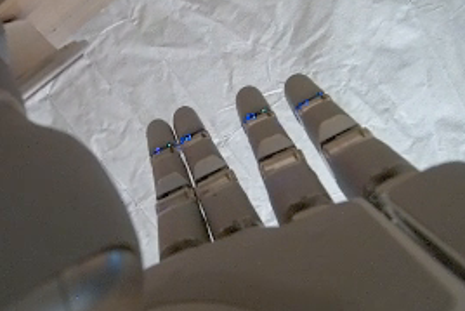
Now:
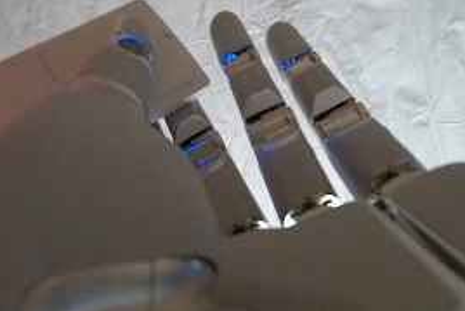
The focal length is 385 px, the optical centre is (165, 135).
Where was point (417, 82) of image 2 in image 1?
[456, 111]
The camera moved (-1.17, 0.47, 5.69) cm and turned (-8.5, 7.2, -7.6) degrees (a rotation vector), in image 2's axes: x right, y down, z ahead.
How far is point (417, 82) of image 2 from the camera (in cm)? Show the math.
Match in image 1: (456, 111)
Lens distortion: small
With the camera's turn undone = (456, 111) rotated by (8.5, -7.2, 7.6) degrees = (393, 91)
Disparity in x = 393 - 417 = -24 px
Pixels from centre = 393 - 165 = 228 px
Depth = (focal length · move right - pixels from centre · move ahead) / disparity = (385 · (-1.17) - 228 · 5.69) / (-24) = (-450.45 - 1297.32) / (-24) = -1747.77 / (-24) = 72.8 cm
